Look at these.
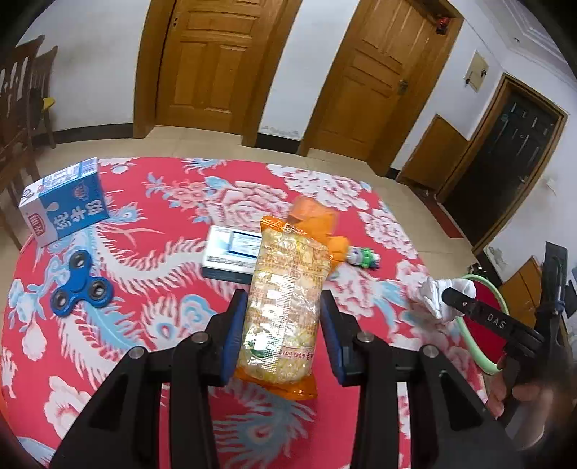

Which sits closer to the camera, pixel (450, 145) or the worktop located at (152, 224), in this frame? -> It looks like the worktop located at (152, 224) is nearer.
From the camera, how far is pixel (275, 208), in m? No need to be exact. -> That's 0.29 meters.
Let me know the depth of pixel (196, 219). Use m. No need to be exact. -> Roughly 0.24 meters.
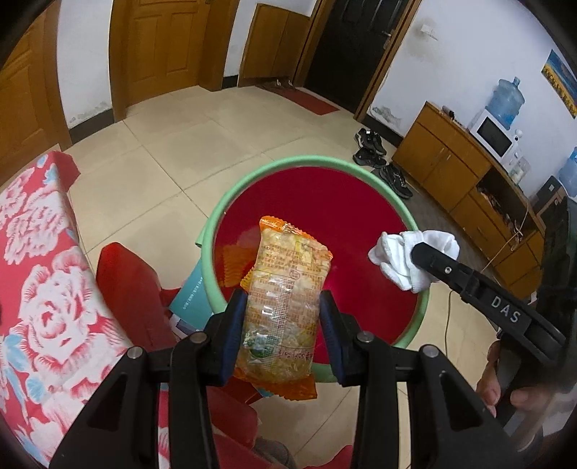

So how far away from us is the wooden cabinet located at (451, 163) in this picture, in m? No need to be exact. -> Roughly 1.08 meters.
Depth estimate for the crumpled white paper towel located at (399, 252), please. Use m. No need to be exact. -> About 0.15 meters.
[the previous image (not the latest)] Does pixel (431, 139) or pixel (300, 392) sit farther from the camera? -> That's pixel (431, 139).
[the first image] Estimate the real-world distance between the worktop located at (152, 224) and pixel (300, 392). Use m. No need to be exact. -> Around 0.21 meters.
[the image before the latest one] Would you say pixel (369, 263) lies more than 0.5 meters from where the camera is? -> no
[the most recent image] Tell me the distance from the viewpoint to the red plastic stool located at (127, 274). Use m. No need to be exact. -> The red plastic stool located at (127, 274) sits about 0.21 meters away.
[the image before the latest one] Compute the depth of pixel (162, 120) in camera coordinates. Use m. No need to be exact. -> I'd estimate 1.46 meters.
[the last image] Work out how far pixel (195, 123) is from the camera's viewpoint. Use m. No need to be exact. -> It's roughly 1.19 meters from the lens.
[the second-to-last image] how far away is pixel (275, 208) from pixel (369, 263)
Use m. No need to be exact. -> Somewhere around 0.14 meters.
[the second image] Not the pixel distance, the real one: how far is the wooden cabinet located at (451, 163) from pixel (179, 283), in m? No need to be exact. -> 1.62 meters
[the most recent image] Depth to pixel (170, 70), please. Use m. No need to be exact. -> That's 1.25 meters.
